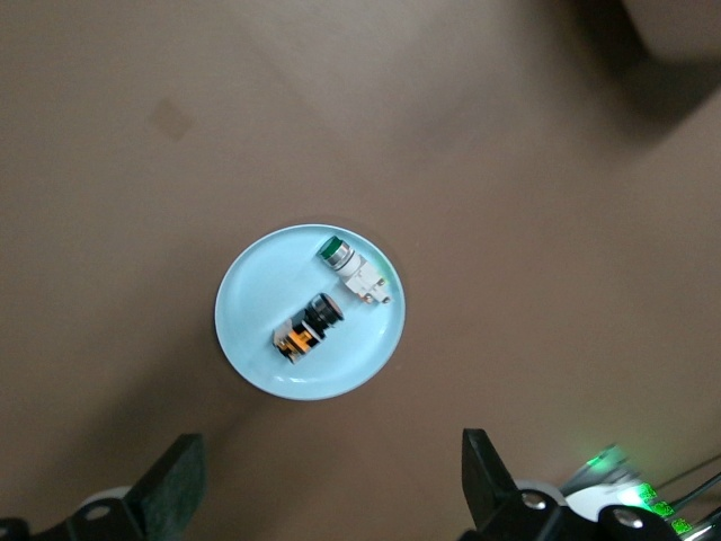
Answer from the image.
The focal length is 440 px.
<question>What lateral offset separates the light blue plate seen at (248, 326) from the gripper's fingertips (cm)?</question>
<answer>10.6 cm to the left</answer>
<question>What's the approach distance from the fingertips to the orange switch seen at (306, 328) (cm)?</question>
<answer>24.7 cm</answer>
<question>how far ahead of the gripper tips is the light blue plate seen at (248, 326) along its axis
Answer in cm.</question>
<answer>27.1 cm</answer>
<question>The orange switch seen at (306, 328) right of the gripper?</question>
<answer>no</answer>
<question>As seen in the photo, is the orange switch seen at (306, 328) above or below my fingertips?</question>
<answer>above</answer>
